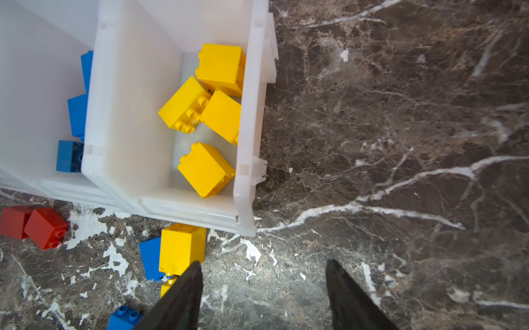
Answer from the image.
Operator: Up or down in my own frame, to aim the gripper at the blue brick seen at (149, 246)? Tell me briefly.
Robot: Move the gripper down.
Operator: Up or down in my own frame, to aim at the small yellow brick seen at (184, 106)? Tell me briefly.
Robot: Up, in the image.
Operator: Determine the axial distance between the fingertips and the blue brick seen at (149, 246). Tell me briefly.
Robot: The blue brick seen at (149, 246): 8.1 centimetres.
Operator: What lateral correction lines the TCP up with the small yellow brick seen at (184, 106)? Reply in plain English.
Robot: Roughly 7.1 centimetres left for the small yellow brick seen at (184, 106).
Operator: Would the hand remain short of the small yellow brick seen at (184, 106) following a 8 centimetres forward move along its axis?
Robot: Yes
